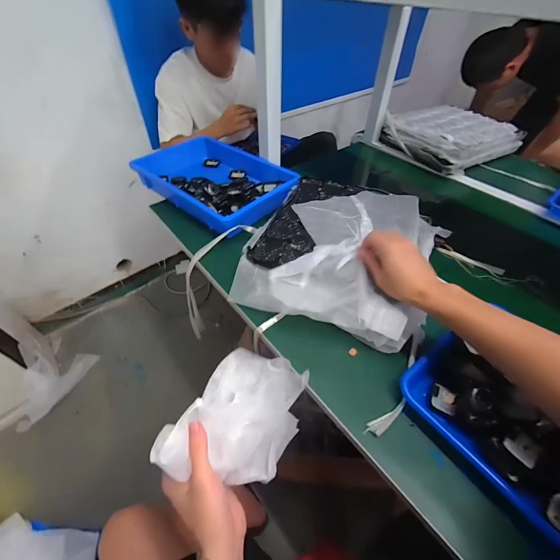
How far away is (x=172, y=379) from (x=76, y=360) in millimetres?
386

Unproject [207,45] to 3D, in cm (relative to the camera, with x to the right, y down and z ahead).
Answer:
(-21.4, -69.4, 82.8)

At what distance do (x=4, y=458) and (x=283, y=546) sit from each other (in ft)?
3.194

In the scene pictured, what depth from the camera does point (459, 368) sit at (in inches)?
15.16

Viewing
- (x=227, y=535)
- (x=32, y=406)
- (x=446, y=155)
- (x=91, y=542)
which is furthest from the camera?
(x=32, y=406)

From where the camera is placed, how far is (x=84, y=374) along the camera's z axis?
1.105 m

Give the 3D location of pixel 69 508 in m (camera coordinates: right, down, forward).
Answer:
(-0.699, 0.755, 0.927)

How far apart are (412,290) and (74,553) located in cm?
82.9

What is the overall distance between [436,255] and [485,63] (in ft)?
3.529

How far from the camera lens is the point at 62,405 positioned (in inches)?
41.11

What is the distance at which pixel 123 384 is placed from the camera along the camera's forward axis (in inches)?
44.25

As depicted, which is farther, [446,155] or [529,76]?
[529,76]

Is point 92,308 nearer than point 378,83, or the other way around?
point 378,83

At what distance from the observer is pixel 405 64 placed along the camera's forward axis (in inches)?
68.79

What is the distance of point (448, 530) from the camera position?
304 millimetres

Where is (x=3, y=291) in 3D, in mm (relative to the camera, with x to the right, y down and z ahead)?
(-1007, 42, 1018)

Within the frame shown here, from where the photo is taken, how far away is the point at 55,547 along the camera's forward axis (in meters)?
0.560

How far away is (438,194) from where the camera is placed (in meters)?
0.823

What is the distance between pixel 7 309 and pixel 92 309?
299mm

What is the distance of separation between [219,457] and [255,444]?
0.161 feet

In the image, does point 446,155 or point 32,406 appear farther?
point 32,406

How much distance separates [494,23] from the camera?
4.317ft

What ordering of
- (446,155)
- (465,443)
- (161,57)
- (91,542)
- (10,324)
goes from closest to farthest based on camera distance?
(465,443) < (91,542) < (446,155) < (161,57) < (10,324)
